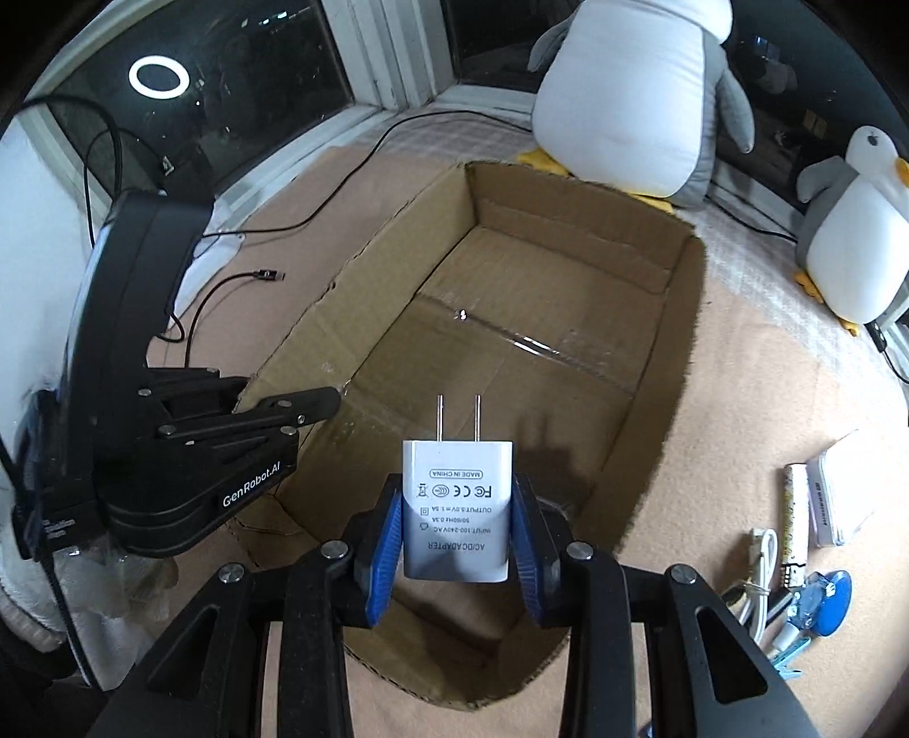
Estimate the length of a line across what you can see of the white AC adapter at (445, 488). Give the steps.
Physical size ≈ 3.4 cm
Edge pixels: (403, 488), (511, 488)
Size in the image = 511 - 403 = 108 px
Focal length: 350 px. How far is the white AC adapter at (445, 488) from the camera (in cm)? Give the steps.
Distance = focal length · physical size / size in the image = 350 · 3.4 / 108 = 11.0 cm
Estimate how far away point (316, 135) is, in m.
0.37
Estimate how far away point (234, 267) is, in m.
0.30
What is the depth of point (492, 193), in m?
0.22
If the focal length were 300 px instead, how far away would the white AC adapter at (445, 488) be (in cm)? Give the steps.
Distance = focal length · physical size / size in the image = 300 · 3.4 / 108 = 9.4 cm
